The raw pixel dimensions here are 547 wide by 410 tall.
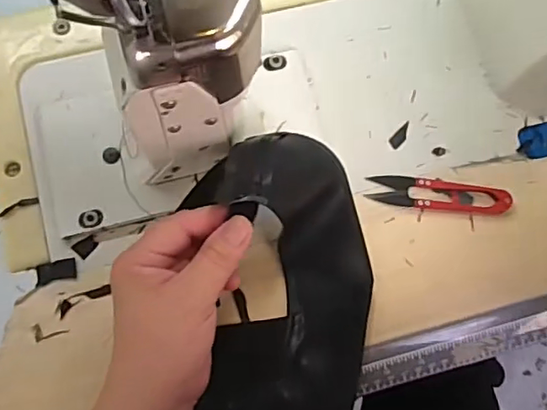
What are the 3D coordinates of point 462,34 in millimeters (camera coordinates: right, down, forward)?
(149, -135, 440)

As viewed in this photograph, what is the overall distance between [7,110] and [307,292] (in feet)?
0.849

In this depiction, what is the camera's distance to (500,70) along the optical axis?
42.2 centimetres

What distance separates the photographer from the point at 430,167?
0.418 m

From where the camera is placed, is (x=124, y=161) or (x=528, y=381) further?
(x=528, y=381)

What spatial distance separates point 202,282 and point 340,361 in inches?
4.58

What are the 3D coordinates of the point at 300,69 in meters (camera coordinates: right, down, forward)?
(0.020, -0.104, 0.426)

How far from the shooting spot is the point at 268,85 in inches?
16.44

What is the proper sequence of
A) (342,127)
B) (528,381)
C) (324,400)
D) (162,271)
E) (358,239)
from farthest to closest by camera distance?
(528,381) → (342,127) → (358,239) → (324,400) → (162,271)

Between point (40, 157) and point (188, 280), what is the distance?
0.186 meters

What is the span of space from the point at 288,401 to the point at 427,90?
25.1cm

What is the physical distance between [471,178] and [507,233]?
4.8cm

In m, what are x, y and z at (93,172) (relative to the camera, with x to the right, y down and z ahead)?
(-0.128, -0.023, 0.397)

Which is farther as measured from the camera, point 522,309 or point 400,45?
point 400,45

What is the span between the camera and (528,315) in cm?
39.3

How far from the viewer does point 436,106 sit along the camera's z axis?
42.8 cm

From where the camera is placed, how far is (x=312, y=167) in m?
0.360

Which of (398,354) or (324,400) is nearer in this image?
(324,400)

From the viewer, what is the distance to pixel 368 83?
0.430 meters

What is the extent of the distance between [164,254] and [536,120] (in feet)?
0.992

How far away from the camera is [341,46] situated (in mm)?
433

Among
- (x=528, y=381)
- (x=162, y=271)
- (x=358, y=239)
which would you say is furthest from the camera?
(x=528, y=381)

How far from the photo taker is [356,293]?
36.8cm
